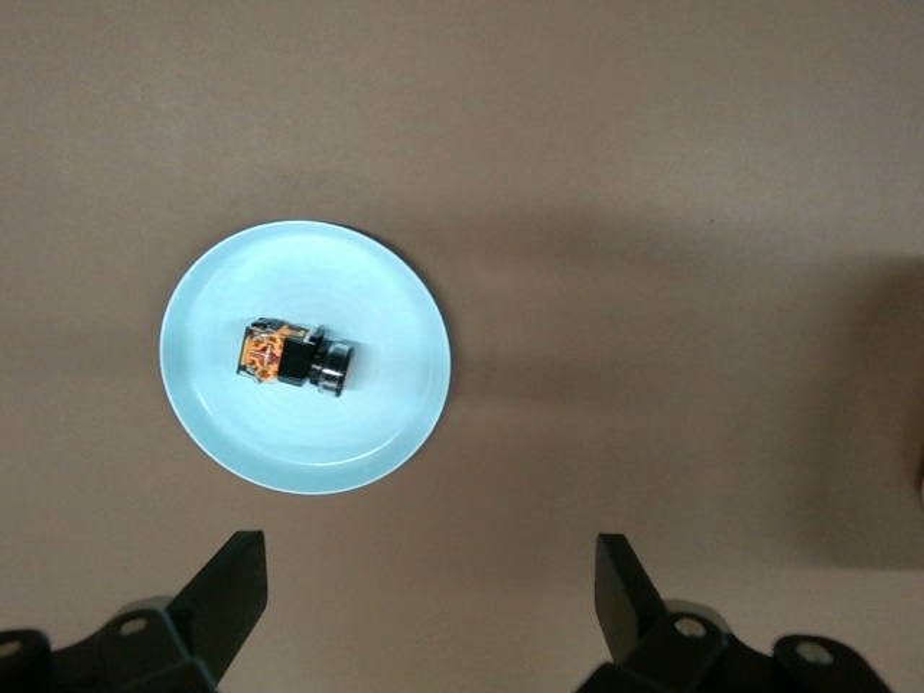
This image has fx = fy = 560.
Q: Could you tell me the width of the blue plate?
1. 28.6 cm 2. 18.5 cm
A: 2.
